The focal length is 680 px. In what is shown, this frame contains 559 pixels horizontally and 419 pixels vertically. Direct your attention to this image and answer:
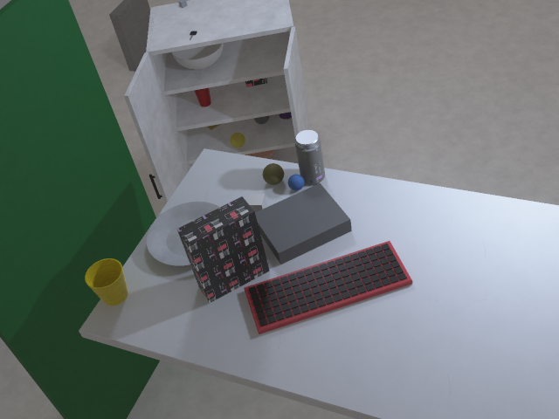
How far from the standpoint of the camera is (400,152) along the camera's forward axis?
123.38 inches

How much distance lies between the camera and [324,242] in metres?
1.623

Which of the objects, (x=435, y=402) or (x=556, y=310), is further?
(x=556, y=310)

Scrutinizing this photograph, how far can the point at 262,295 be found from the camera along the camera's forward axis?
5.006 ft

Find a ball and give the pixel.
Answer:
(272, 174)

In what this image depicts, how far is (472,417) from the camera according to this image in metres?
1.272

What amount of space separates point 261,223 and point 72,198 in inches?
23.56

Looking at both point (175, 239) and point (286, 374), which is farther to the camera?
point (175, 239)

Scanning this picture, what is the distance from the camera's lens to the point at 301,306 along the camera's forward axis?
1.488 meters

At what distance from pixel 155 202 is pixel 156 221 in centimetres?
143.0

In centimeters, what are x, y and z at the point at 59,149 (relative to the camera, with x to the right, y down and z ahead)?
(-58.9, -16.1, 182.2)

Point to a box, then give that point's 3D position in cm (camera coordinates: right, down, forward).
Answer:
[224, 249], at (-11.8, 8.6, 147.4)

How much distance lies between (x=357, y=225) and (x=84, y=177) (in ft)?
2.656

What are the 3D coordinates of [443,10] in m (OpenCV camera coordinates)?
(0.946, -1.148, 3.924)

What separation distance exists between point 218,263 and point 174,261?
0.632 feet

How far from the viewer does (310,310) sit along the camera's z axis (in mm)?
1481

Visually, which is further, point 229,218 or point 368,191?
point 368,191

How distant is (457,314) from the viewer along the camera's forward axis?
1.434m

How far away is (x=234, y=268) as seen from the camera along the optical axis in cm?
152.6
